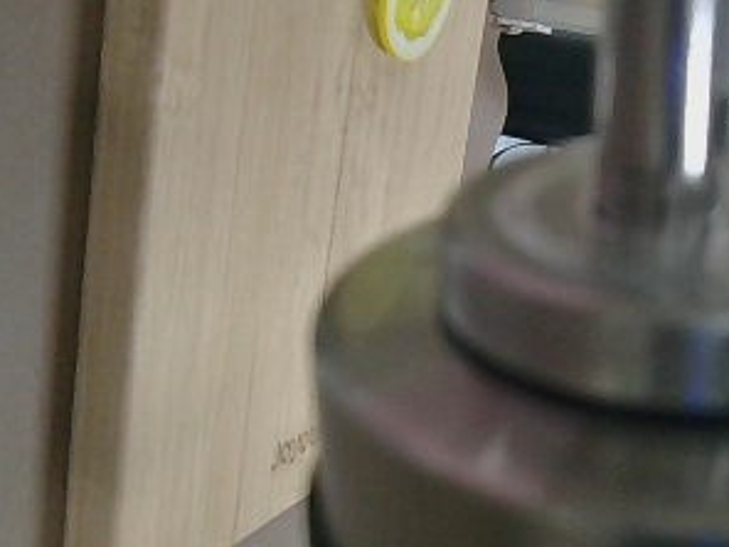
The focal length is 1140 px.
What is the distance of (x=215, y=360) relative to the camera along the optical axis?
33.3 centimetres

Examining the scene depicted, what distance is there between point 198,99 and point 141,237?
0.125 ft

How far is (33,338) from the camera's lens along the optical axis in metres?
0.284

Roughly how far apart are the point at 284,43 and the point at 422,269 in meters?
0.094

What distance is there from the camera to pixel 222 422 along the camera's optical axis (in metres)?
0.344

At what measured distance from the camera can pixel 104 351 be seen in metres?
0.297

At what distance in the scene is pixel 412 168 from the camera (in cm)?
44.5

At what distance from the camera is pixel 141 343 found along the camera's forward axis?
0.976 feet

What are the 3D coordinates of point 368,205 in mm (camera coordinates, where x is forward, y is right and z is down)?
(411, 2, -24)

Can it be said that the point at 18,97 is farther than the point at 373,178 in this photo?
No

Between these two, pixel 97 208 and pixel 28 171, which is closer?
pixel 28 171

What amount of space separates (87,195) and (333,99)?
103mm

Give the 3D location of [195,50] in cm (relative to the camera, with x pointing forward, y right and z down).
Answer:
(29.1, -4.1, -5.5)

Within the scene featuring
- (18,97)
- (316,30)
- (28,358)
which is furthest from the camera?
(316,30)

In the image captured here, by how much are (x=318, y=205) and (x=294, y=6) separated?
0.227ft

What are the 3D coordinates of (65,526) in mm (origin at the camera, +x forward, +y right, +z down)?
(310, -78, 67)

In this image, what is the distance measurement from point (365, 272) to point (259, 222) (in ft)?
0.185

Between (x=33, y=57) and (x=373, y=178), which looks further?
(x=373, y=178)

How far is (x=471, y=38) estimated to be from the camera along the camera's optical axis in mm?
478

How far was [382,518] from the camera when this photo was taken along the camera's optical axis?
0.219m

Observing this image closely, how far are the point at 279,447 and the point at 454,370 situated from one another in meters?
0.168

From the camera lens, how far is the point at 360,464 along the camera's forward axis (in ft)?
0.729

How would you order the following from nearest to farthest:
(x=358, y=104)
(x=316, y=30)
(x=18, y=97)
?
(x=18, y=97)
(x=316, y=30)
(x=358, y=104)
